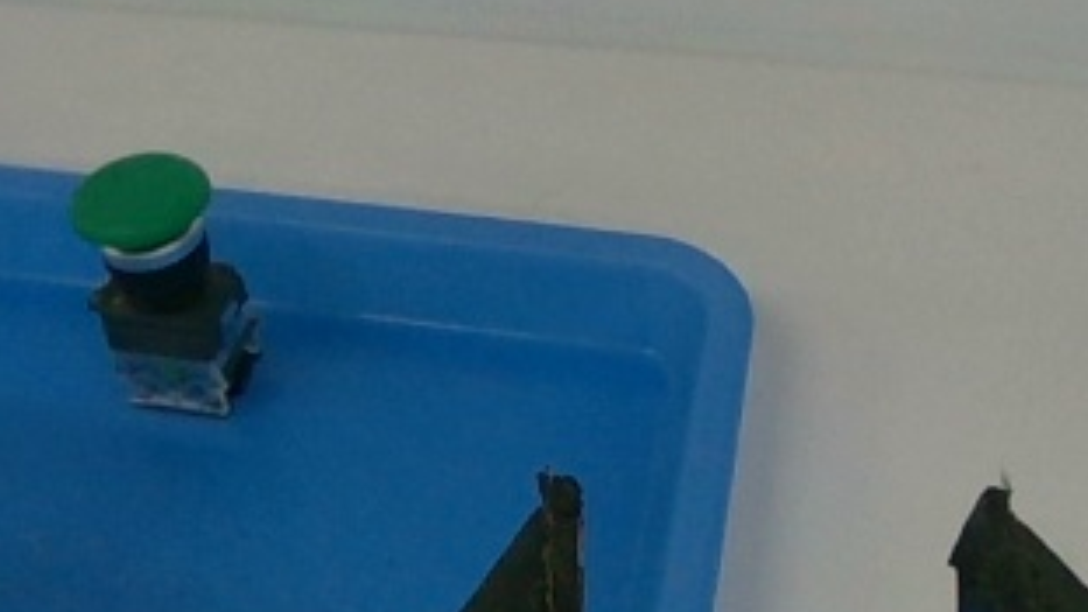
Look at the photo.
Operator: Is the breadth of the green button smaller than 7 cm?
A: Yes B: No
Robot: A
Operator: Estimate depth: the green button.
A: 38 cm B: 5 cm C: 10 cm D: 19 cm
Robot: A
